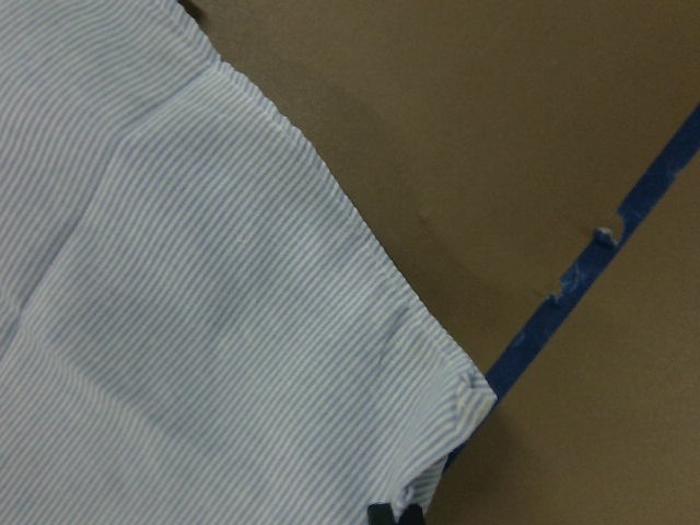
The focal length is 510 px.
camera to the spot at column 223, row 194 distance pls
~0.182m.

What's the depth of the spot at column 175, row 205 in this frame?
~0.182m.

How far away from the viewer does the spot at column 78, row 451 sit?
~0.192m.

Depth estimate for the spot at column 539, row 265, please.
~0.185m.

